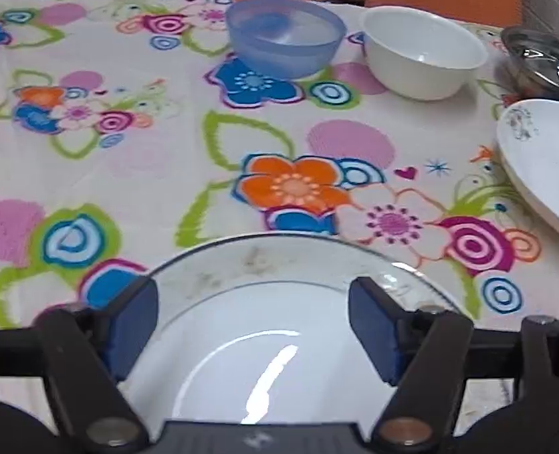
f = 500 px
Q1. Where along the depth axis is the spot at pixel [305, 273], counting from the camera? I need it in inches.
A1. 9.1

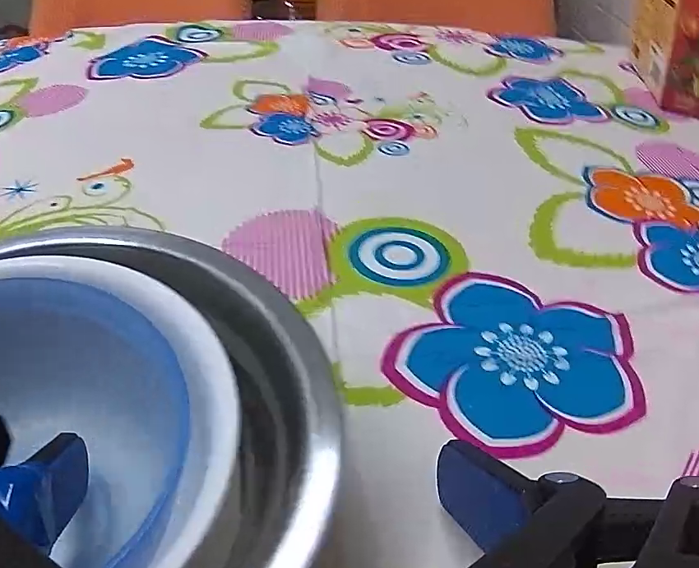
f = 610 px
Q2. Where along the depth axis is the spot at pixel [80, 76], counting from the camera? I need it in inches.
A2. 15.3

